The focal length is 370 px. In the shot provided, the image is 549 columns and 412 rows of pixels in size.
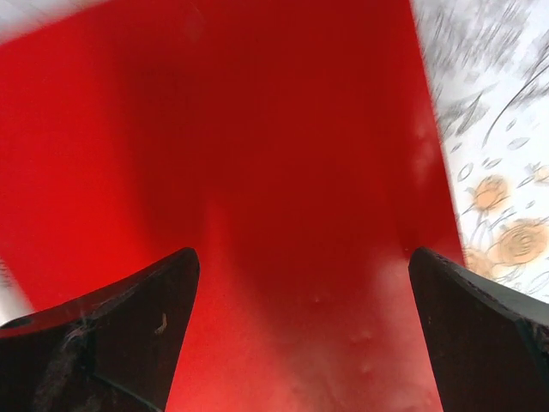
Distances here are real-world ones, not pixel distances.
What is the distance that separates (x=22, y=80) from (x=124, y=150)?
4.3 centimetres

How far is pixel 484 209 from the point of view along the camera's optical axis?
20.2 cm

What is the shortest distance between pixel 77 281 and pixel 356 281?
12.2cm

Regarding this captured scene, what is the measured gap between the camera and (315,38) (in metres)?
0.13

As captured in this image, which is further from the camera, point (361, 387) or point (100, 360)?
point (361, 387)

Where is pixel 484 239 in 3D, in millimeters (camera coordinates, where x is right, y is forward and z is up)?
(124, 208, -20)

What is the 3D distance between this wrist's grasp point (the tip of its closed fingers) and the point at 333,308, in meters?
0.03

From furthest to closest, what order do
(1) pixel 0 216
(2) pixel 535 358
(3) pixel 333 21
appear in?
(1) pixel 0 216 > (3) pixel 333 21 > (2) pixel 535 358

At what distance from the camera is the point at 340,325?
0.17 meters

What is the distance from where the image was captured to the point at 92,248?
0.16 meters

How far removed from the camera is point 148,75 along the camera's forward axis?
0.459ft

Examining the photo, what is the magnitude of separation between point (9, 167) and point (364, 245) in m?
0.15

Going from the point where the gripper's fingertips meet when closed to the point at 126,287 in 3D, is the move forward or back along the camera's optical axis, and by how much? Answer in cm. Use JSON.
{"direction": "back", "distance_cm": 4.5}

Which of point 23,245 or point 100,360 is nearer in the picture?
point 100,360

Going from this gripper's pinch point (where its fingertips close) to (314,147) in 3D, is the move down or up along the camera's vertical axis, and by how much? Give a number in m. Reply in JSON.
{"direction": "up", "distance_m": 0.043}

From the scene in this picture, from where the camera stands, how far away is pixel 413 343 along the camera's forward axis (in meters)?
0.16

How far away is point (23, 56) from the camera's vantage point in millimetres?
142

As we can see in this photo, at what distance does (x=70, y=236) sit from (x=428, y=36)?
188 millimetres

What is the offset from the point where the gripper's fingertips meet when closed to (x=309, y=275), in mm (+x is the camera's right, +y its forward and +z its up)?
(4, 13, -10)

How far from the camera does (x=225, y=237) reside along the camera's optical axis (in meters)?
0.16

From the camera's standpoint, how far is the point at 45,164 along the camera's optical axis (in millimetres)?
153

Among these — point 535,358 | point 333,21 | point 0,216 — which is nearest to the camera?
point 535,358

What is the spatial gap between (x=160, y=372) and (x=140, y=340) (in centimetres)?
1.9

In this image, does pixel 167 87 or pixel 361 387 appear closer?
pixel 167 87

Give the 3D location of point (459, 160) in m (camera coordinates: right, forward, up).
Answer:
(0.101, 0.195, 0.025)

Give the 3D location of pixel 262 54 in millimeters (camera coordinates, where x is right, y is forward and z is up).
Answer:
(-4, 136, 55)

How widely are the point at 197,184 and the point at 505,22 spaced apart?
164 millimetres
